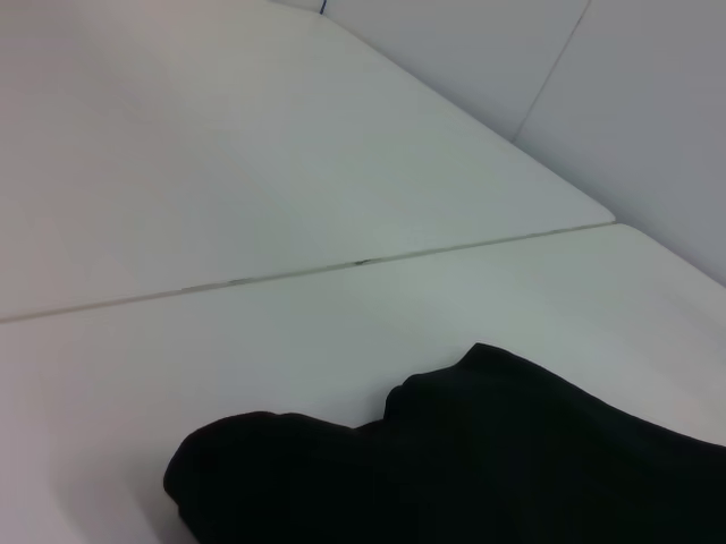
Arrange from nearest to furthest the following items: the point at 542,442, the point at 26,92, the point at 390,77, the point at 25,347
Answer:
the point at 25,347 < the point at 542,442 < the point at 26,92 < the point at 390,77

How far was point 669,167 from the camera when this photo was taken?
0.80 meters

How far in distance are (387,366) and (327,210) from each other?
174 mm

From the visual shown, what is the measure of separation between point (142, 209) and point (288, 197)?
0.12m

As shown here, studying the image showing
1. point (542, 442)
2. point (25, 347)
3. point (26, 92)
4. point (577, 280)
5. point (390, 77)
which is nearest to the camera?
point (25, 347)

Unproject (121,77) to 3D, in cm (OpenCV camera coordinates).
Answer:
(-19.4, -16.5, 58.1)

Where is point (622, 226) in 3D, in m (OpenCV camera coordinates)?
(0.307, -0.057, 0.801)

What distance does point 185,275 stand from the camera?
387 mm

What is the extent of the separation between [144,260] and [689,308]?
1.694ft

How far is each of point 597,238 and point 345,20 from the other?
551 mm

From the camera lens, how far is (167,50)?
0.68m

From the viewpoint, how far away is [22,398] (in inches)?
10.94

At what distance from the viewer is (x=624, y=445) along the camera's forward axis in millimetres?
391

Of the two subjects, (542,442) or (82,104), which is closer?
(542,442)

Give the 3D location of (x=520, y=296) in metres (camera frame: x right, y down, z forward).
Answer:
(0.128, 0.016, 0.539)

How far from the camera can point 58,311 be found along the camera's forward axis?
12.86 inches

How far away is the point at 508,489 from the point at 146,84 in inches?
17.53

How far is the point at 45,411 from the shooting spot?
27.7 centimetres

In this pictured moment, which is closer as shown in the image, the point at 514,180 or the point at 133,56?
the point at 133,56

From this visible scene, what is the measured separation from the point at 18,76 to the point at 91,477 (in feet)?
1.19

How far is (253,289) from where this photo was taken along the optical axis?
0.40m

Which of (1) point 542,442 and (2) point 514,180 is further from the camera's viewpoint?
(2) point 514,180

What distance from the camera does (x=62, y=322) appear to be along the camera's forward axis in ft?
1.05
